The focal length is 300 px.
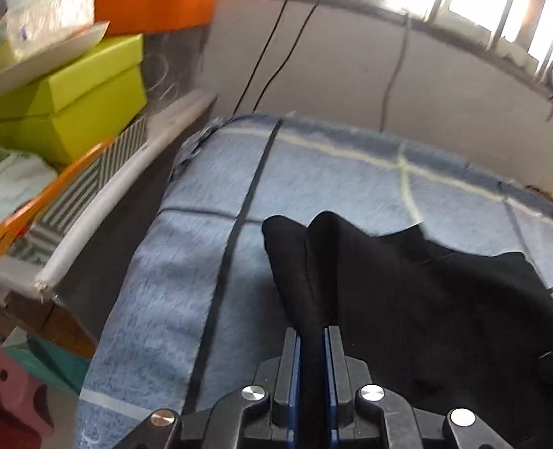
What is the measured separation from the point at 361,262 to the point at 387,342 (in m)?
0.045

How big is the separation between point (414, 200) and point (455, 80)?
36.0 cm

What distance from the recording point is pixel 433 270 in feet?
0.568

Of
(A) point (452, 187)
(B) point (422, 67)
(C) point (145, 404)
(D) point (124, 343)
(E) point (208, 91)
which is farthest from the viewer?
(E) point (208, 91)

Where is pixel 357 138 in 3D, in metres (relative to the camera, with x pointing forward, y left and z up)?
(0.351, -0.099, 0.110)

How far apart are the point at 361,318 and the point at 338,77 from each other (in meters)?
0.492

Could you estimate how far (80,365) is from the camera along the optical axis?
57.4 centimetres

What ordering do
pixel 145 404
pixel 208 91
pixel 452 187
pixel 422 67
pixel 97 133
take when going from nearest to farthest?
pixel 145 404
pixel 97 133
pixel 452 187
pixel 422 67
pixel 208 91

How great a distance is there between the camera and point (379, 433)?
5.5cm

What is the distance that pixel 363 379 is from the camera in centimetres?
7.7

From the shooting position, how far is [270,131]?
1.140 feet

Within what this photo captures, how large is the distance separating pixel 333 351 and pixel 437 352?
0.082m

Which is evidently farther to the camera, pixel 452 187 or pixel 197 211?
pixel 452 187

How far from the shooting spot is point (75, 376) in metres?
0.551

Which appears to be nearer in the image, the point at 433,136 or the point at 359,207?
the point at 359,207

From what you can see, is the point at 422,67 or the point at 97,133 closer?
the point at 97,133

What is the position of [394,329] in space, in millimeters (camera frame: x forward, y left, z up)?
(136, -60, -54)

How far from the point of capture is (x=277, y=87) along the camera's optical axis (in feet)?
1.735

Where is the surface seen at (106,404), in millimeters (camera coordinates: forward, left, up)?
(113, 92, -88)

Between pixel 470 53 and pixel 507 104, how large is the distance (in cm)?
13.8

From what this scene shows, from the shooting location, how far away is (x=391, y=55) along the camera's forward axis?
1.482 feet

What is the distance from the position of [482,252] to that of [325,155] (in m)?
0.202

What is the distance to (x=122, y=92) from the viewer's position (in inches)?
11.18
